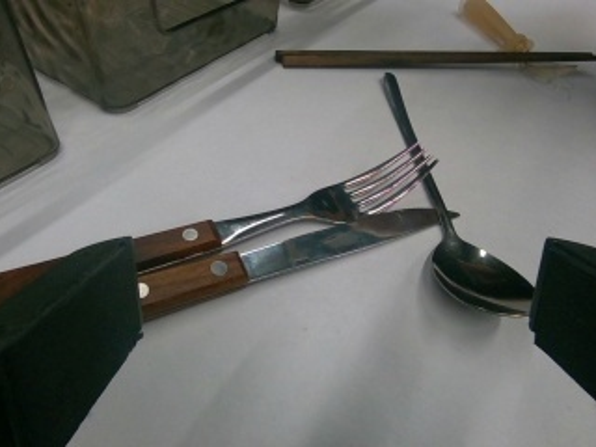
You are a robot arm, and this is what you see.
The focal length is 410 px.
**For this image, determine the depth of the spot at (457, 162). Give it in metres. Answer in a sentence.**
The camera is separated from the spot at (457, 162) by 0.222 metres.

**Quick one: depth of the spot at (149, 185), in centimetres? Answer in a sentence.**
The camera is separated from the spot at (149, 185) by 18.2 centimetres.

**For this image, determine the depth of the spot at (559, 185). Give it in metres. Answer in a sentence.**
In this image, the depth of the spot at (559, 185) is roughly 0.221 metres.

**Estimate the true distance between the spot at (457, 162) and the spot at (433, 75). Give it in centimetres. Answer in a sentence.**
distance from the spot at (457, 162) to the spot at (433, 75) is roughly 9.2 centimetres

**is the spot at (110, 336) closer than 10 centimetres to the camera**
yes

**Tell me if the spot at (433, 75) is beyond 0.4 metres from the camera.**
no

